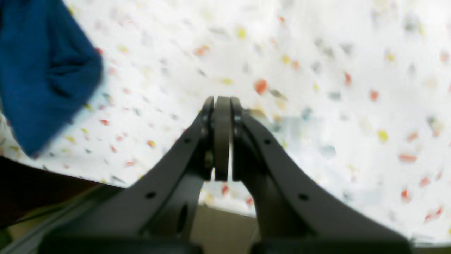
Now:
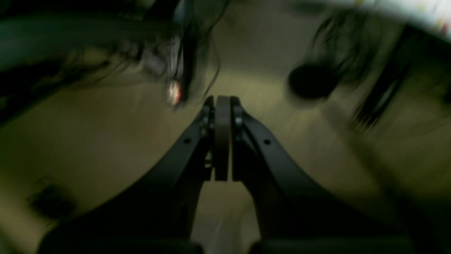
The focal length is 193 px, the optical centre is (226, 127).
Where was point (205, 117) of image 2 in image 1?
on the gripper
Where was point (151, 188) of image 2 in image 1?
on the gripper
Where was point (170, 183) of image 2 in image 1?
on the gripper
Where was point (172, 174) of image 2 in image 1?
on the gripper
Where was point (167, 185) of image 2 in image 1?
on the gripper
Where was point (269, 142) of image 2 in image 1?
on the gripper
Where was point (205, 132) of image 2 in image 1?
on the gripper
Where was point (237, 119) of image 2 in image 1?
on the gripper
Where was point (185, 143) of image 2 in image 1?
on the gripper
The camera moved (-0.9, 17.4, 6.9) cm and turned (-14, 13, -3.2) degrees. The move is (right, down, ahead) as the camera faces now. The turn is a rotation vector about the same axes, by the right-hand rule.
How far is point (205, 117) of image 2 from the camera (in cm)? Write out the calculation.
In image 1: it moves with the camera, so can't triangulate
Estimated depth: about 9.7 cm
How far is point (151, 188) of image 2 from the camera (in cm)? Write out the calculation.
In image 1: it moves with the camera, so can't triangulate
Estimated depth: about 6.0 cm
